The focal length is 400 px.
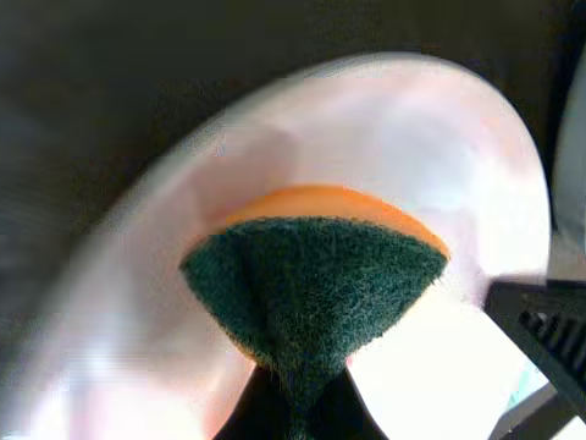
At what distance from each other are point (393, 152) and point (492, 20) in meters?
0.06

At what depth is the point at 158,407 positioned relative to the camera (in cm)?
10.6

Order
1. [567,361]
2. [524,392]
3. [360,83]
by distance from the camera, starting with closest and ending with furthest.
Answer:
[360,83]
[567,361]
[524,392]

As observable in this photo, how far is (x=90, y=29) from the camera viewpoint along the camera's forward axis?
0.07 metres

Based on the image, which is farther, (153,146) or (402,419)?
(402,419)

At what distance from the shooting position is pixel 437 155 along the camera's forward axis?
130 mm

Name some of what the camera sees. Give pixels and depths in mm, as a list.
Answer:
- sponge [310, 275]: 77 mm
- plate [403, 135]: 117 mm

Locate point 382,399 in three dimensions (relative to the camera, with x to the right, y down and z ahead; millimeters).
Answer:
(36, 71, 156)

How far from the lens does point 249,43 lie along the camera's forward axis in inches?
3.49

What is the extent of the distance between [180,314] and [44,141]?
51 millimetres

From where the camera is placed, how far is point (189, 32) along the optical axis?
82mm

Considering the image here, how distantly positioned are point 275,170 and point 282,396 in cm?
5.5

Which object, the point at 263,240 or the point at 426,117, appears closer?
the point at 263,240

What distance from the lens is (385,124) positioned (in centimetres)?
11.1

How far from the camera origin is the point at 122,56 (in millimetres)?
77

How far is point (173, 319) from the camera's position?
102mm

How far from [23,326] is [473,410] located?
185 millimetres

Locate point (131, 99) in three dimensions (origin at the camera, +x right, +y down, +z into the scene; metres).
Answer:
(-0.032, -0.024, 0.079)
